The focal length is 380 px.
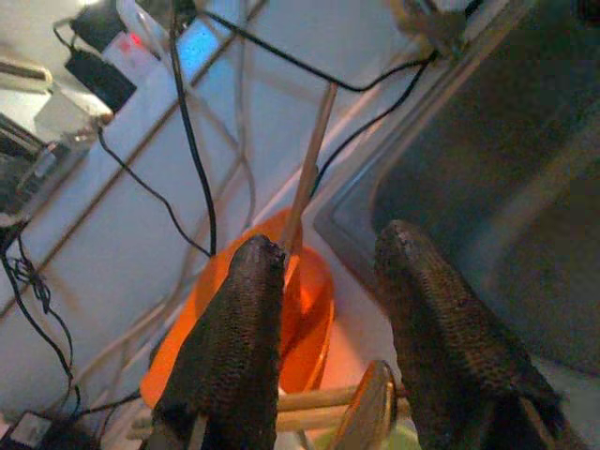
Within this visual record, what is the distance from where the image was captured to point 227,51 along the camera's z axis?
1.361ft

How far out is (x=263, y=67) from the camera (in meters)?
0.43

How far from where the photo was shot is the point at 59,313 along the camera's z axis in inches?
18.22

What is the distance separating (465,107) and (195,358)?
0.41 metres

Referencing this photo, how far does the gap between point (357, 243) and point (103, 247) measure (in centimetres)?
30.6

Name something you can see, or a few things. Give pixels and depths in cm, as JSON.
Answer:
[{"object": "orange bowl", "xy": [305, 310], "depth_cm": 30.2}]

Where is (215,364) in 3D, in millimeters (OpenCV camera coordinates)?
(-14, 23, 61)

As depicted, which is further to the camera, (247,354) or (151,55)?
(151,55)

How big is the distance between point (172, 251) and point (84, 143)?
15.0 cm

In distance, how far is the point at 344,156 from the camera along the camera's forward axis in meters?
0.47

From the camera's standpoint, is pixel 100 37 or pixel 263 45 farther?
pixel 100 37

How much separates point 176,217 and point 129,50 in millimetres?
196

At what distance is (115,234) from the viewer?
1.451ft

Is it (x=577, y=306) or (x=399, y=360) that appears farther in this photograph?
(x=577, y=306)

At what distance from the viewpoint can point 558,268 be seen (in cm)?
35.8

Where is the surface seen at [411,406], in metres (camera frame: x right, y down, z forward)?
(0.022, 0.038, 0.078)

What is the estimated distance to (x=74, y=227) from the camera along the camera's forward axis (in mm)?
434

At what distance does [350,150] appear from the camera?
466 mm
